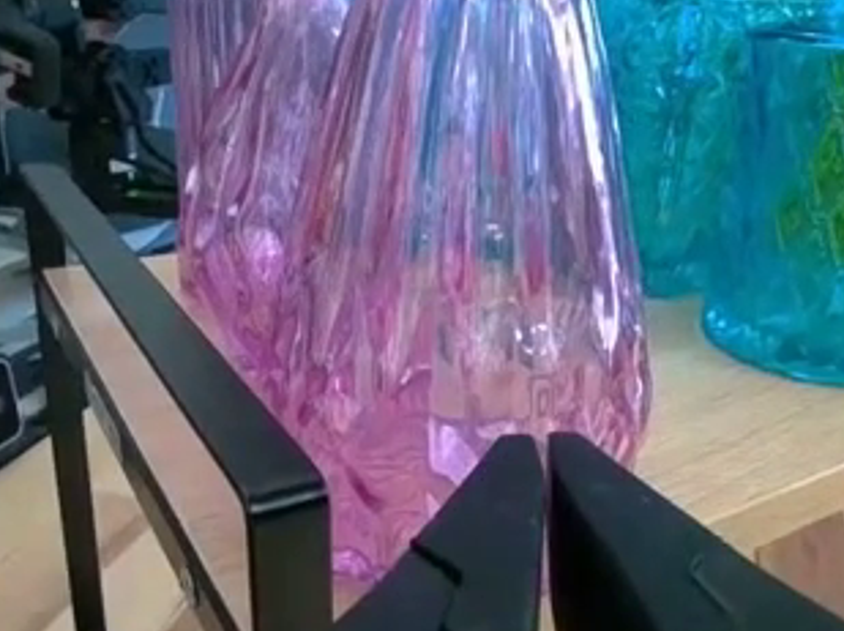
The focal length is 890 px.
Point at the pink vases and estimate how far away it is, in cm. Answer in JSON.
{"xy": [484, 211], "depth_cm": 12.4}
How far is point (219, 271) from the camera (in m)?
0.191
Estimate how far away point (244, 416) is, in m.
0.127
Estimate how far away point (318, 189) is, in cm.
13.1
